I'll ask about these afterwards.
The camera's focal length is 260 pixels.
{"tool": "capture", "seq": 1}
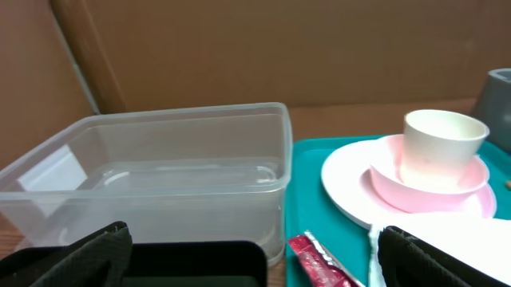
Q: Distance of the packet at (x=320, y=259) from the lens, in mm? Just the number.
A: 234
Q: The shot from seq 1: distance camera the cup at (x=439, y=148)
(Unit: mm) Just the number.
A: 270
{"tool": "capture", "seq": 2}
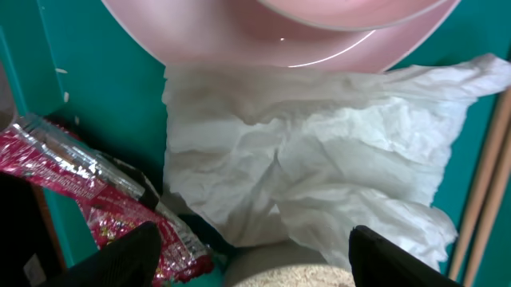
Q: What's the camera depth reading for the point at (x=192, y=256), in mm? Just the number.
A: 165
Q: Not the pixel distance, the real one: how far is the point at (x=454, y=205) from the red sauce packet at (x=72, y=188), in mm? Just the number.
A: 233
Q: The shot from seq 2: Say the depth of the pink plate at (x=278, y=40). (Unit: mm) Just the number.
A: 137
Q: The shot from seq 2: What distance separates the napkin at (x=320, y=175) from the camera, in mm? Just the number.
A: 136
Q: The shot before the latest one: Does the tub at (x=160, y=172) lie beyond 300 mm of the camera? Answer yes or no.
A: Yes.
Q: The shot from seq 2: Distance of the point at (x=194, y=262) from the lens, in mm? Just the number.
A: 167
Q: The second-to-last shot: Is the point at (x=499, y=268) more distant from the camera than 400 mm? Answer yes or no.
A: No.
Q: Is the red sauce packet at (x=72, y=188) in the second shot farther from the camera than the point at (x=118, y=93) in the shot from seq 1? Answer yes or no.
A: No.
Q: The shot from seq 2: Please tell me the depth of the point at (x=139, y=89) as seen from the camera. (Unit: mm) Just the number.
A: 149
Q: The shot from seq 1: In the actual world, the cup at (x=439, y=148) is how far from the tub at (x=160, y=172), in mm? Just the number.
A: 389
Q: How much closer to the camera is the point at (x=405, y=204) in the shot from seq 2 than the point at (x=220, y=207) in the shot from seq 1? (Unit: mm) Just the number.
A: 117
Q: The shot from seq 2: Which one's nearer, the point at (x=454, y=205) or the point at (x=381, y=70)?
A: point at (x=381, y=70)
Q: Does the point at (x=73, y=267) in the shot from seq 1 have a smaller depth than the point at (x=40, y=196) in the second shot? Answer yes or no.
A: Yes.
